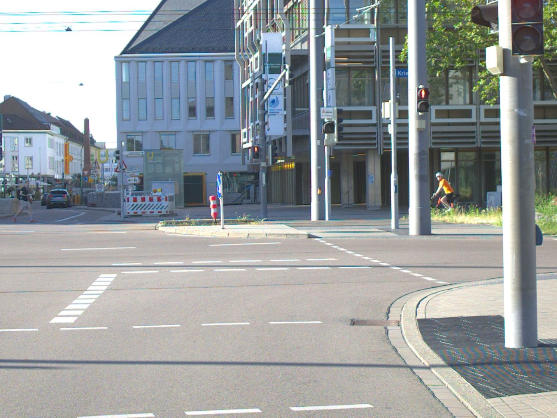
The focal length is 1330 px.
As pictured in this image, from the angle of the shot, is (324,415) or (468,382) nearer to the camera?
(324,415)

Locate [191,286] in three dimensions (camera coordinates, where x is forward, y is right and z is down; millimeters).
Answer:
(18178, -1185, 1054)

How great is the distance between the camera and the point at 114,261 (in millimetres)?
23005

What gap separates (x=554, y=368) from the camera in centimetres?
1029

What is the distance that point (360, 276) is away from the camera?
64.6 ft

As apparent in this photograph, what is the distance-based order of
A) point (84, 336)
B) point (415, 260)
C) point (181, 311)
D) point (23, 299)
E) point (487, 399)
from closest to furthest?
point (487, 399) → point (84, 336) → point (181, 311) → point (23, 299) → point (415, 260)

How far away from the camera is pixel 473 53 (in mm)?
58476

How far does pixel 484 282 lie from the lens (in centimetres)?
1901

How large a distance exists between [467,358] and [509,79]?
5269 centimetres

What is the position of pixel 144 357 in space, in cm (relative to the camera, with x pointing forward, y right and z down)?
(1102, -111, 122)

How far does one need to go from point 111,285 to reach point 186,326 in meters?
5.25

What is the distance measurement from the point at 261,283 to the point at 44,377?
29.2 ft

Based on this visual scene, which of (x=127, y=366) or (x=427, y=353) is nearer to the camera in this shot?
(x=127, y=366)

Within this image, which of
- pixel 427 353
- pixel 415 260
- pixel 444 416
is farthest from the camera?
pixel 415 260

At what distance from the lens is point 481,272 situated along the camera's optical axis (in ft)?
66.9

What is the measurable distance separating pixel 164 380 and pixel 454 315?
5.26 metres

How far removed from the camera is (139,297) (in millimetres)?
16453

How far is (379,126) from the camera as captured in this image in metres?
65.7

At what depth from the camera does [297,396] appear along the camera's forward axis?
918 cm

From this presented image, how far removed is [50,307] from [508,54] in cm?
5484

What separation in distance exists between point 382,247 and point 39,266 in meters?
7.11

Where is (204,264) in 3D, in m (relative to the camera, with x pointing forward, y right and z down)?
(22.10, -1.23, 0.92)

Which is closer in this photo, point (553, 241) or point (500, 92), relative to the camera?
point (553, 241)
